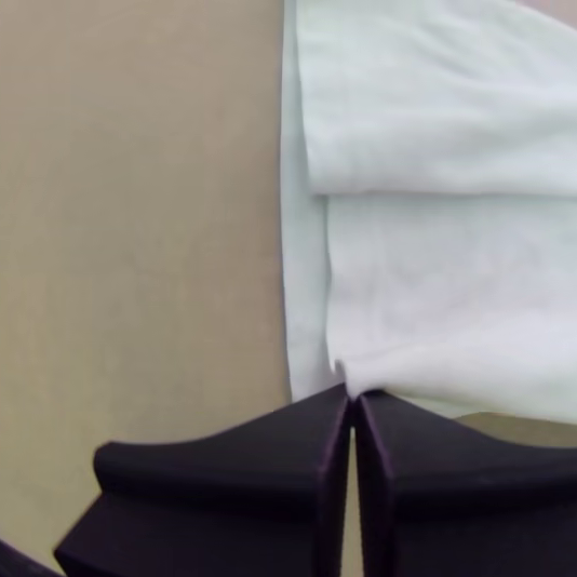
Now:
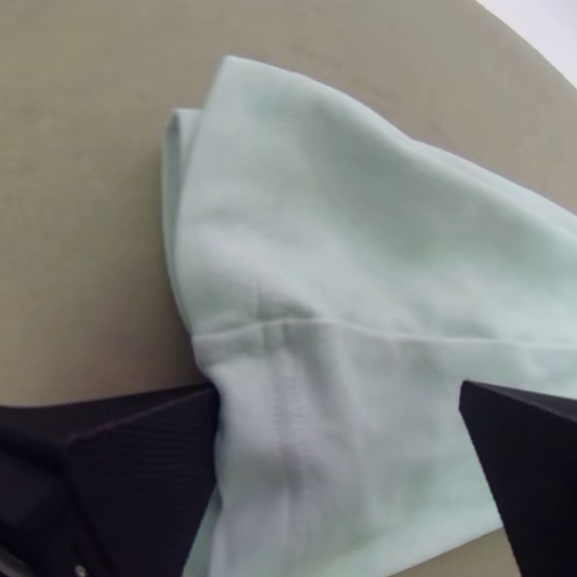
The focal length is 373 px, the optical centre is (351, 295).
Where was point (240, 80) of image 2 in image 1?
out of view
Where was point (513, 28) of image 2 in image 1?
out of view
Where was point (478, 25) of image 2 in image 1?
out of view
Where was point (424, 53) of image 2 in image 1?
out of view
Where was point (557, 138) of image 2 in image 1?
out of view
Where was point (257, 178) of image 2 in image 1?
out of view
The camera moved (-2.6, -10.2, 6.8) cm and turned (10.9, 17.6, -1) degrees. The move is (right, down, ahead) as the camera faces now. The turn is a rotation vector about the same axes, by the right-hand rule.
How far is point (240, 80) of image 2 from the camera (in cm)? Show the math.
Same point in image 1: out of view, so can't triangulate
Depth ≈ 9.6 cm
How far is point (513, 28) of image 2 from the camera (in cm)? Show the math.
Same point in image 1: out of view, so can't triangulate
Depth ≈ 22.6 cm
